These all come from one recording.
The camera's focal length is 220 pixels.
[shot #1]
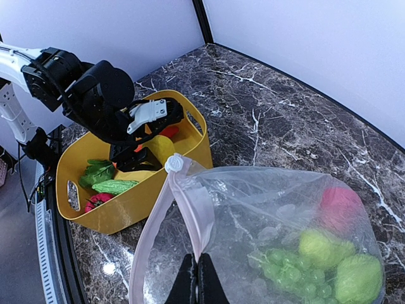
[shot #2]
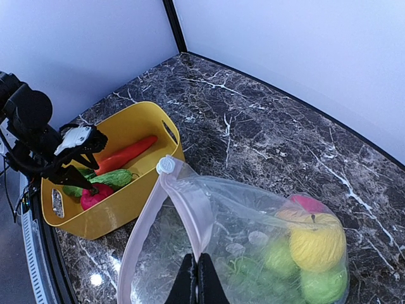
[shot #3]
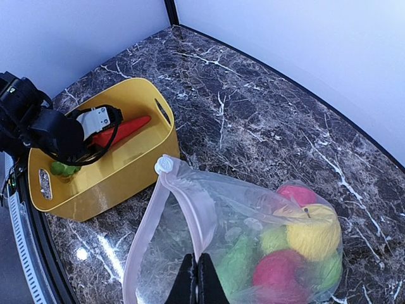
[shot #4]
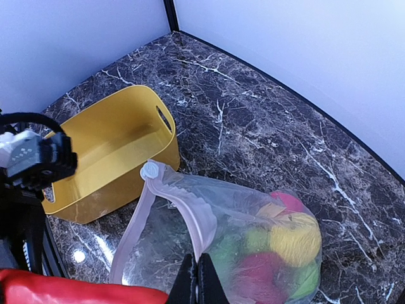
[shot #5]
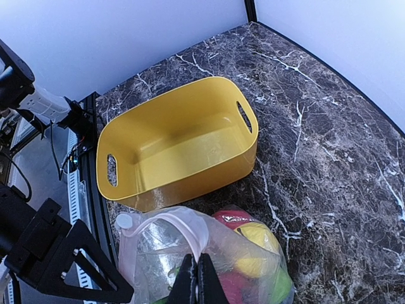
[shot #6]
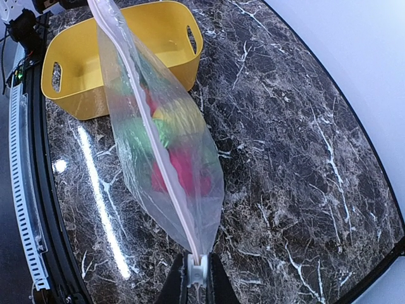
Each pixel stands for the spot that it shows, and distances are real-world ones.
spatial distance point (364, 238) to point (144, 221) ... 46.7cm
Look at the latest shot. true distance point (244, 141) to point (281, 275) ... 26.9cm
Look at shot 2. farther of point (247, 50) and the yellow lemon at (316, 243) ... point (247, 50)
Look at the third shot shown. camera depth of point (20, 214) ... 42.7cm
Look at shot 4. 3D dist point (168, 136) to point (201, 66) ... 29.3cm
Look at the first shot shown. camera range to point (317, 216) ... 27.7cm
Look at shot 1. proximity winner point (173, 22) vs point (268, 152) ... point (268, 152)
